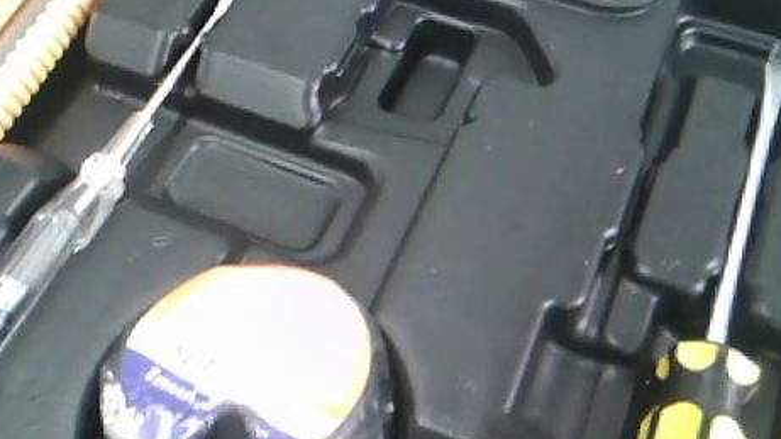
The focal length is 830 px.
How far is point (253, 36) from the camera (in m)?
0.216
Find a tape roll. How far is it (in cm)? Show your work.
Position in the image: (248, 372)
Edges: (121, 344), (384, 426)
Span in pixels = √((384 − 121)² + (426 − 344)²) = 275 px
True span ≈ 5.1 cm
Distance = focal length × true span ÷ span in pixels = 830 × 5.1 ÷ 275 = 15.4 cm
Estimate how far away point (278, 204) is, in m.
0.205
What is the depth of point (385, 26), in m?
0.227
